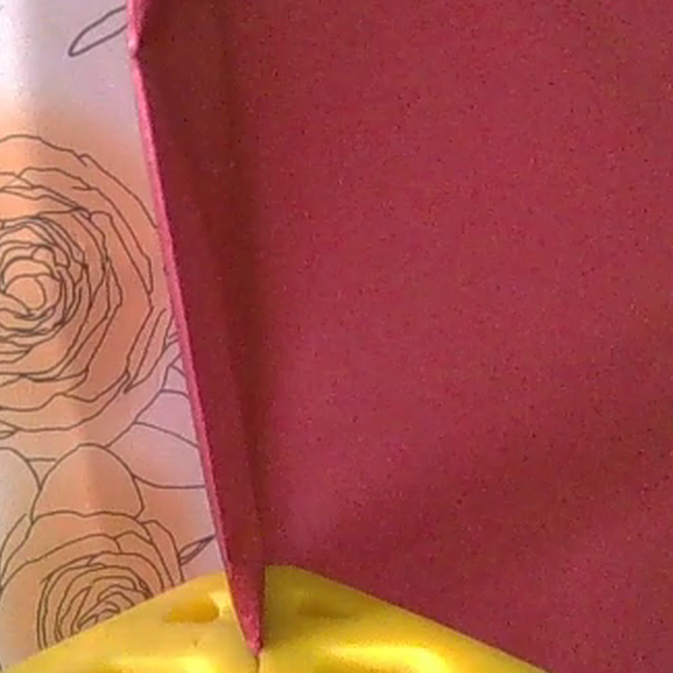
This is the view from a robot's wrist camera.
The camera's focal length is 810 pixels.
Prompt: Is there more horizontal room between the flower at (5, 270) and the left edge of the photo than between it and the right edge?
A: no
B: yes
Response: A

Prompt: Is a rightward sweep from the image centre the one that risks meeting the flower at (5, 270)?
A: yes
B: no
Response: B

Prompt: If only the right half of the picture were blacked out, would the maroon paper at (524, 249) be mostly blacked out too?
A: no
B: yes
Response: B

